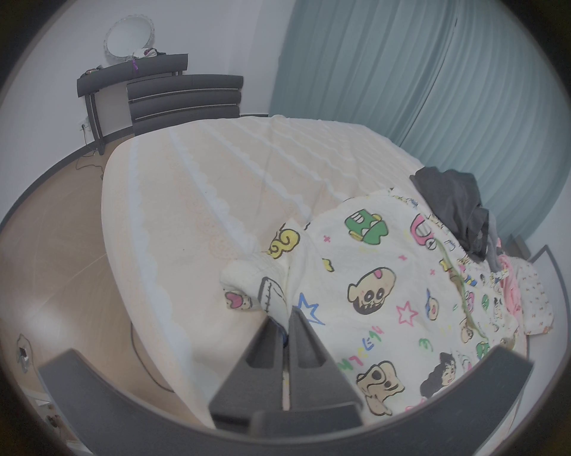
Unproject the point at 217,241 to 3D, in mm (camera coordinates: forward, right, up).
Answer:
(120, -55, -11)

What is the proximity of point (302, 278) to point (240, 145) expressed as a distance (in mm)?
251

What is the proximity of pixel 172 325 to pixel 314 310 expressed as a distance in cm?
9.6

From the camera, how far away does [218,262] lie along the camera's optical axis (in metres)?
0.109

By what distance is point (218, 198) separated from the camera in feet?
0.500

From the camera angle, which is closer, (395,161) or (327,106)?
(395,161)

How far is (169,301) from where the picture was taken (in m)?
0.084

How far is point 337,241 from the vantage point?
13.2cm

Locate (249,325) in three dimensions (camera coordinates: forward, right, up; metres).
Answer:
(0.088, -0.022, -0.063)

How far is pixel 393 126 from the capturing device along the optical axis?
1046 millimetres

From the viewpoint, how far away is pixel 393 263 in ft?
0.425

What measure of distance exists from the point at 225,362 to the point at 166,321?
0.046m

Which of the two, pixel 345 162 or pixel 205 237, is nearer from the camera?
pixel 205 237

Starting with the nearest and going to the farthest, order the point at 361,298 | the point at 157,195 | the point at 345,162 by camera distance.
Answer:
the point at 361,298 → the point at 157,195 → the point at 345,162

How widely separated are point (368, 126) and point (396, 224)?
62.87 inches

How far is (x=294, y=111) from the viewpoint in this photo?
5.441 feet

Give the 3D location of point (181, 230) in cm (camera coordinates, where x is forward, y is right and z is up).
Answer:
(11.8, -8.9, -0.2)

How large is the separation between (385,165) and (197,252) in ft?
1.715

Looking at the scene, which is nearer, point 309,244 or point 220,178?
point 309,244

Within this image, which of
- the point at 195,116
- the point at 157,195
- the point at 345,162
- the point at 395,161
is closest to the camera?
the point at 157,195

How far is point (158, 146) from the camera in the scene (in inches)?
7.69

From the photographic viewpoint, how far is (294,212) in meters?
0.166

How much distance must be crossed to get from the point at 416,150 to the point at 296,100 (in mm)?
1459
